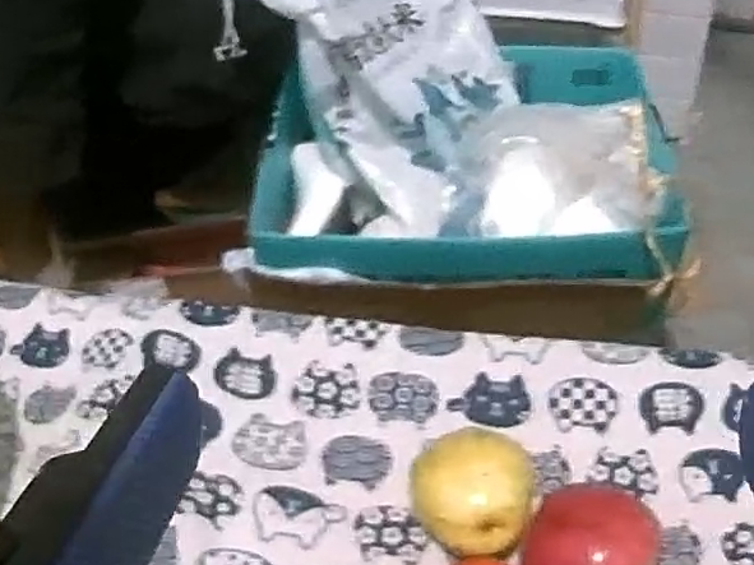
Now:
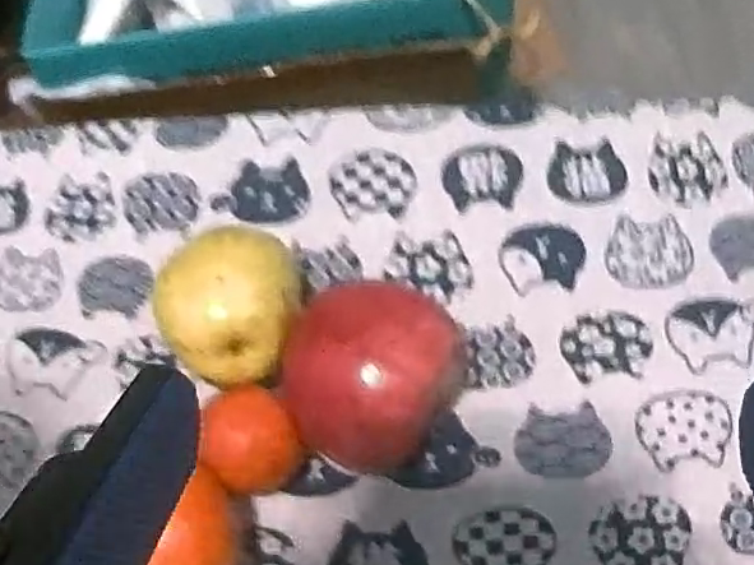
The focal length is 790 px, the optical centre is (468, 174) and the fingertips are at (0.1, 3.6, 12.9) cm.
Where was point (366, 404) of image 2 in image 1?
out of view
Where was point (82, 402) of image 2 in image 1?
[324, 553]
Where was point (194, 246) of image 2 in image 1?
[449, 442]
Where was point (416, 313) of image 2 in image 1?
[636, 513]
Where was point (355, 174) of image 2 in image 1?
[570, 394]
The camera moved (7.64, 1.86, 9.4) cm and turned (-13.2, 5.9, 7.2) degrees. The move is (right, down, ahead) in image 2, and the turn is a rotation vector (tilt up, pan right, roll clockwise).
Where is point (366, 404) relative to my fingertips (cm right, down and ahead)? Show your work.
Match in image 1: out of view, so can't triangulate
Depth by eye ~ 26.5 cm
Right of the camera ~ -3.6 cm
Down from the camera ~ 8.0 cm
From the fingertips = (right, down, depth) - fingertips = (-3.6, 8.0, 26.5) - (0.1, 3.6, 12.9) = (-3.7, 4.4, 13.6) cm
Between the fingers? no
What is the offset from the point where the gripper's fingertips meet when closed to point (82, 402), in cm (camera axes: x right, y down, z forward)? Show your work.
Match in image 1: (324, 553)
Lens distortion: too large to triangulate
Depth by eye ~ 31.4 cm
Right of the camera ~ -17.4 cm
Down from the camera ~ 10.3 cm
From the fingertips = (right, down, depth) - fingertips = (-17.4, 10.3, 31.4) - (0.1, 3.6, 12.9) = (-17.5, 6.7, 18.5) cm
Between the fingers? no
